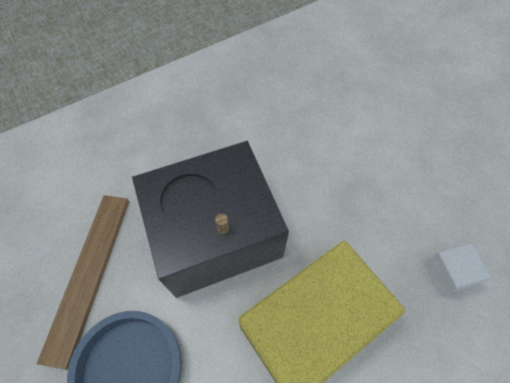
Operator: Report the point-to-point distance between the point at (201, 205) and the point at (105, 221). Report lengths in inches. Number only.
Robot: 3.9
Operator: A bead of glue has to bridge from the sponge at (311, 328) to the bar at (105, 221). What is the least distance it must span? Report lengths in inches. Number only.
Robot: 4.4
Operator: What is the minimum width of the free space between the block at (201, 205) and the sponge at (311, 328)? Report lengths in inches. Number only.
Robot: 0.9
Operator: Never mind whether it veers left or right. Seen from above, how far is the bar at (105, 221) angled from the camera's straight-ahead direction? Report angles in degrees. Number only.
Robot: 9
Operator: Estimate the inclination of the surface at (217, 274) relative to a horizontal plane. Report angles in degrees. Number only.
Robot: 90
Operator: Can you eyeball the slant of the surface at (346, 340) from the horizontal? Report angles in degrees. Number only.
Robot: 0
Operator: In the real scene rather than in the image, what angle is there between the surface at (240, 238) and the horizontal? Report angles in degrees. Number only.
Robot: 0
